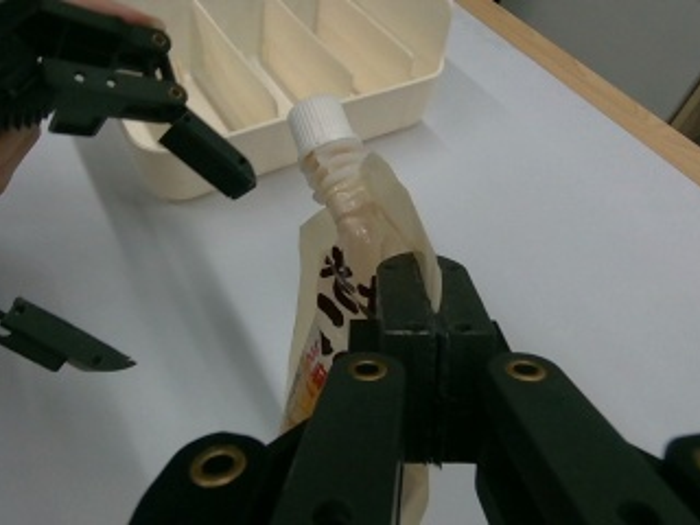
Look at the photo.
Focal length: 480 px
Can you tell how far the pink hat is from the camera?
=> This image doesn't seem to have a pink hat in it.
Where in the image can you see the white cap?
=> (320, 119)
